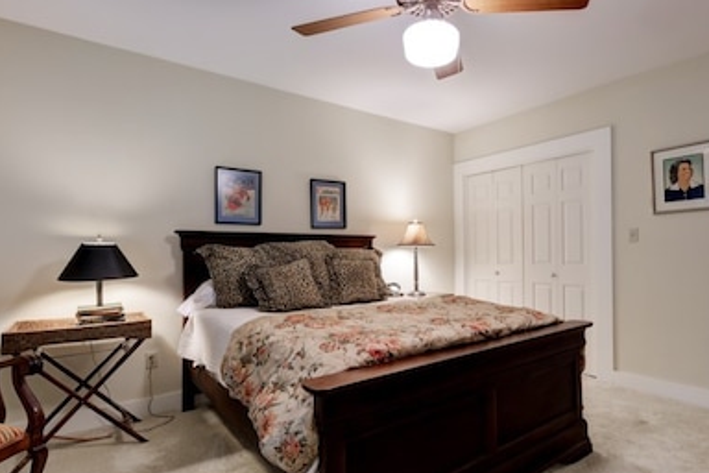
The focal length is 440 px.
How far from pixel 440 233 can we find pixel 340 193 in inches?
53.2

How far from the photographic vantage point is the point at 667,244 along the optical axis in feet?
10.0

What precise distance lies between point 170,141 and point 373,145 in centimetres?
180

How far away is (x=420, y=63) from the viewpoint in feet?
6.54

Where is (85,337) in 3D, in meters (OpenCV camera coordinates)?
(-1.44, 0.56, 2.61)

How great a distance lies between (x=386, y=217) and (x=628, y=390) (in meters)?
2.57

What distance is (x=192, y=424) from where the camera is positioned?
9.90ft

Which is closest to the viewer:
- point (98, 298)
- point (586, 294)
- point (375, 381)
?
point (375, 381)

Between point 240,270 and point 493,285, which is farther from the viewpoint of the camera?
point 493,285

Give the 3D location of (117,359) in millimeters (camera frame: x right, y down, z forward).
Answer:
(-1538, 820, 3133)

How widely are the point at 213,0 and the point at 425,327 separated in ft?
6.80

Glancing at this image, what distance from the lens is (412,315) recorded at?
2.44 meters

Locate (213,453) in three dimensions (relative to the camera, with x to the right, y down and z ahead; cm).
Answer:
(-76, 121, 256)

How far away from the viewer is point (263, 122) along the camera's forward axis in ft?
12.2

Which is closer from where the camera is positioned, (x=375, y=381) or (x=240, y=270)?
(x=375, y=381)

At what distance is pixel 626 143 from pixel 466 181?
1.75m

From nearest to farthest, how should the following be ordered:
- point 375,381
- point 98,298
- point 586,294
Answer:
point 375,381
point 98,298
point 586,294

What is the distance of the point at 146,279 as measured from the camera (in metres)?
3.26

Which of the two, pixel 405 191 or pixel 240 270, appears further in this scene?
pixel 405 191

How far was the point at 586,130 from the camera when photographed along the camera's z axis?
3.59 meters

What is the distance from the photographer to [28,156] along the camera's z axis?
2939 mm

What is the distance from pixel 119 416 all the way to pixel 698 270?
13.4ft

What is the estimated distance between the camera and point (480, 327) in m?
1.96
